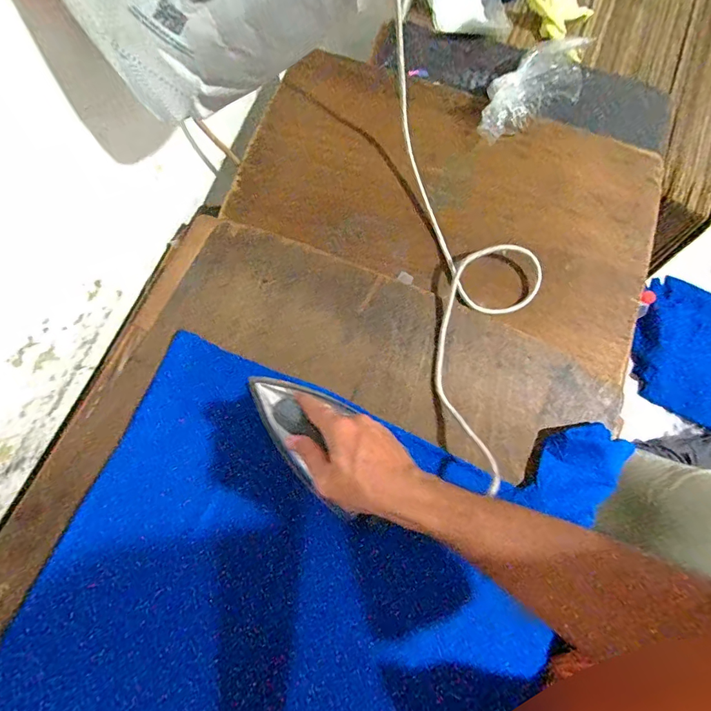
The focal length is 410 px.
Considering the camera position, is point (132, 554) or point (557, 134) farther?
point (557, 134)

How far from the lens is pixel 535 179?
22.09 inches

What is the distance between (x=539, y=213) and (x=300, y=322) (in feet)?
1.16

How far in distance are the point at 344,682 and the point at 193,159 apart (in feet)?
2.21

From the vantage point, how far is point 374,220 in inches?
22.41

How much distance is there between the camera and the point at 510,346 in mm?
521

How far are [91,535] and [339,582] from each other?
29.6cm

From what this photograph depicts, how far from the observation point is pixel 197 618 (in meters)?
0.47

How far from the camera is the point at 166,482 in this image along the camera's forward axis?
50.9 centimetres

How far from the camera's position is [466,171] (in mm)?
566

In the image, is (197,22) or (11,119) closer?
(197,22)

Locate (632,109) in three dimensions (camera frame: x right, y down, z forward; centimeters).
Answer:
(40.0, -35.5, 59.0)

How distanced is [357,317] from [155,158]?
310 millimetres

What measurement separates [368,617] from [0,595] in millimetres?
418

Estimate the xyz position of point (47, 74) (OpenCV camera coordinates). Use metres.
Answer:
(-0.252, -0.230, 0.335)

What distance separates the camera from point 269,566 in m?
0.50

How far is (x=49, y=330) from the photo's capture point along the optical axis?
1.469 feet

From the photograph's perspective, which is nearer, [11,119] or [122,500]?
[11,119]

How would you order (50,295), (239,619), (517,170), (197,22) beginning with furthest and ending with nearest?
1. (517,170)
2. (239,619)
3. (50,295)
4. (197,22)

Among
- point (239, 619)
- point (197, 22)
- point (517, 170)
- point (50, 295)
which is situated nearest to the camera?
point (197, 22)

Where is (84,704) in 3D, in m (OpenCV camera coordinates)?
(-0.283, 0.364, 0.427)

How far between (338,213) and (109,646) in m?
0.59

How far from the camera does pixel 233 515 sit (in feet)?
1.70
